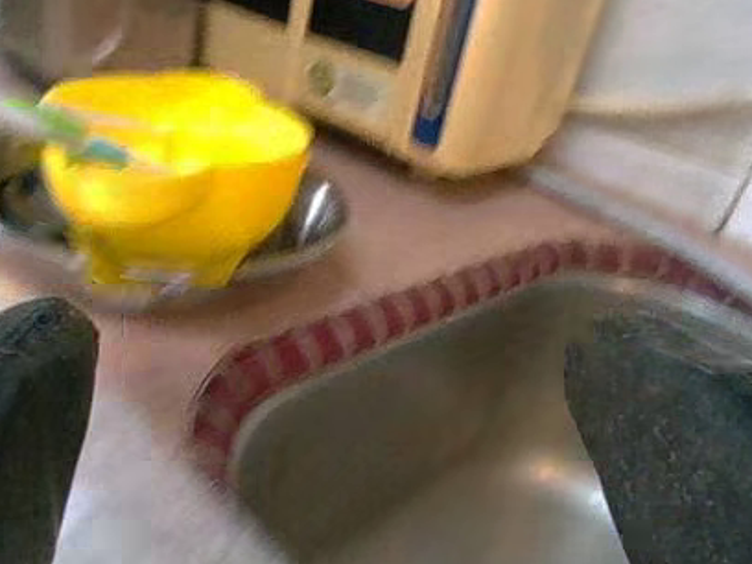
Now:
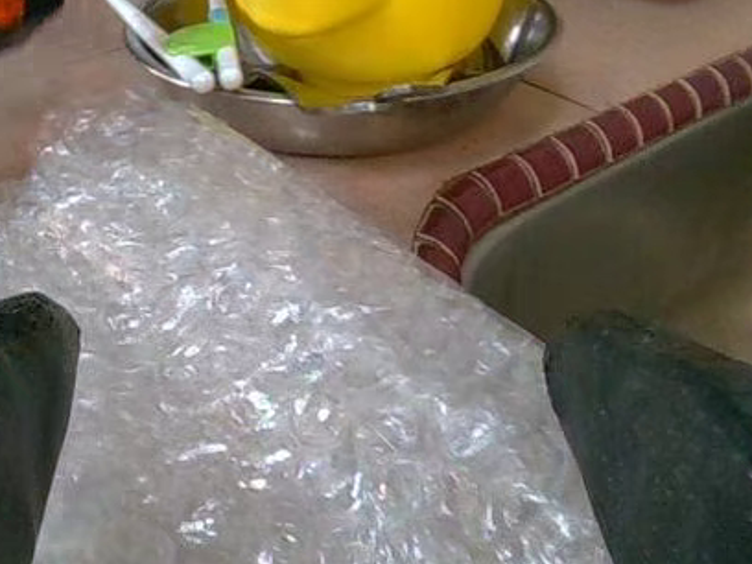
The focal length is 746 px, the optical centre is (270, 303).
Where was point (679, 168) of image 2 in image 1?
[442, 351]
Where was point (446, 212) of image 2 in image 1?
[225, 381]
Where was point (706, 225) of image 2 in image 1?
[468, 399]
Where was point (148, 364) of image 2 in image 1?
out of view
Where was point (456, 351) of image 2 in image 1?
[175, 541]
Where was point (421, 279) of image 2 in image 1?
[160, 466]
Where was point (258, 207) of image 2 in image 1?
hidden
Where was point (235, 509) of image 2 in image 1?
out of view
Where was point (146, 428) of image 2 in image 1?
out of view
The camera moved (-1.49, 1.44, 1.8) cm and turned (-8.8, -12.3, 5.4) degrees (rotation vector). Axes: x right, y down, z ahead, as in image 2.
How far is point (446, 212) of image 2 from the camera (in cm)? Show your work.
In image 1: (225, 381)
Lens distortion: small
With the camera's turn undone = (225, 381) rotated by (8.8, 12.3, -5.4) degrees = (388, 262)
Shift in x = 388 - 446 = -58 px
Pixels from centre = 388 - 270 = 118 px
Depth = (focal length * move right - pixels from centre * move ahead) / shift = (746 * (-1.49) - 118 * 1.8) / (-58) = (-1111.54 - 212.4) / (-58) = -1323.94 / (-58) = 22.8 cm
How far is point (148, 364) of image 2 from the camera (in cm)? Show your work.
In image 1: out of view, so can't triangulate
Depth ≈ 13.1 cm
